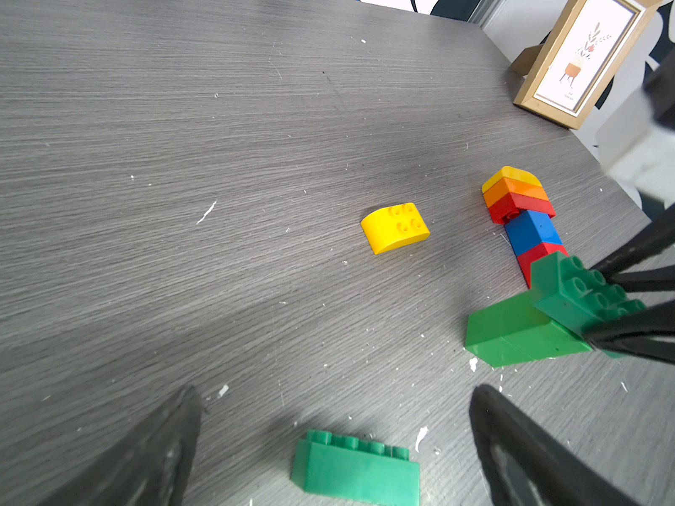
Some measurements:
is the loose green brick @ (355, 471) left of the jaws
Yes or no?
No.
Still short of the loose green brick @ (355, 471) after the jaws advance 30 mm straight ahead? Yes or no?
No.
